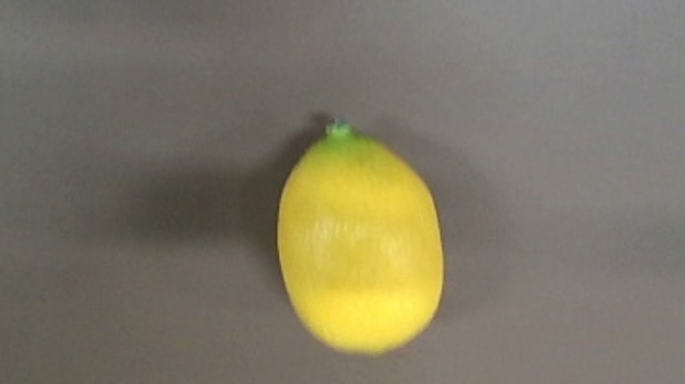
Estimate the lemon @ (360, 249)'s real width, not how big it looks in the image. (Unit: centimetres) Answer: 5.9 cm.
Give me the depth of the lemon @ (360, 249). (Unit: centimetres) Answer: 26.1 cm.
